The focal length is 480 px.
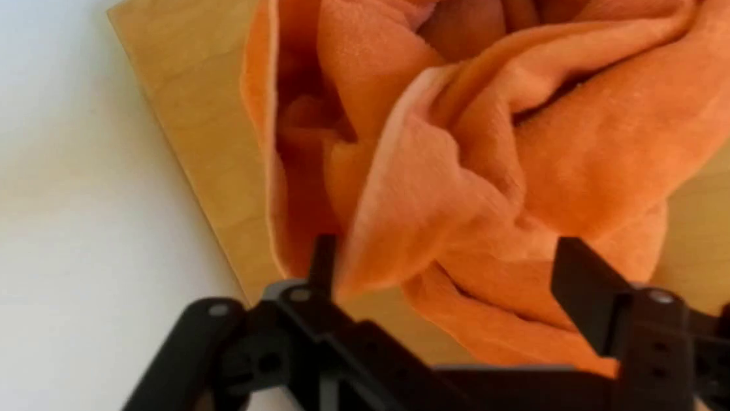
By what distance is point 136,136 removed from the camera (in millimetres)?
438

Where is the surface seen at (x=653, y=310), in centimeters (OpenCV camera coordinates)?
(6.8, 2.5, 11.5)

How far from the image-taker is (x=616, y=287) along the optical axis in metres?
0.128

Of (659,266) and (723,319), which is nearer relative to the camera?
(723,319)

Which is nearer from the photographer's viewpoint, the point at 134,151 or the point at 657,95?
the point at 657,95

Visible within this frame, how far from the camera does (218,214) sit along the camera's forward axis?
0.439 metres

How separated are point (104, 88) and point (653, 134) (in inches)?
17.02

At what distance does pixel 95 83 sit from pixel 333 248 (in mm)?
386

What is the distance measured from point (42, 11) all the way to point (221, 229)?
0.241m

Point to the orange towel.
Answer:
(489,153)

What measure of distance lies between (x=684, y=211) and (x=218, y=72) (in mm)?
359

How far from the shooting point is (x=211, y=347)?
98 millimetres

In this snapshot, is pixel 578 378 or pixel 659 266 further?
pixel 659 266

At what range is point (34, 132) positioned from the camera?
0.381 meters

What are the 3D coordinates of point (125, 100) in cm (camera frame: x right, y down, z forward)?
(-21.9, -9.6, 43.3)

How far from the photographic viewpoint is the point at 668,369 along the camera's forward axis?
0.289ft

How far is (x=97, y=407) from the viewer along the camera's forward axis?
14.51 inches

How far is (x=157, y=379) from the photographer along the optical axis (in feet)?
0.290
